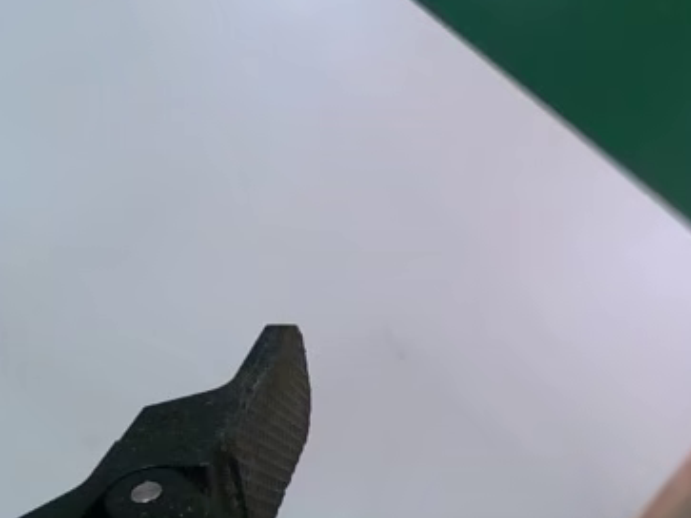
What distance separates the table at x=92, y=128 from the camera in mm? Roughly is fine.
566 millimetres
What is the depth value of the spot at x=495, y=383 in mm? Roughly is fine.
478 millimetres
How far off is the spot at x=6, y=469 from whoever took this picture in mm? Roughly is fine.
476 millimetres
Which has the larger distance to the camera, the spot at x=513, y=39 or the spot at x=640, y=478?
the spot at x=513, y=39
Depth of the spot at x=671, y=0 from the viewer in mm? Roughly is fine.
603 millimetres
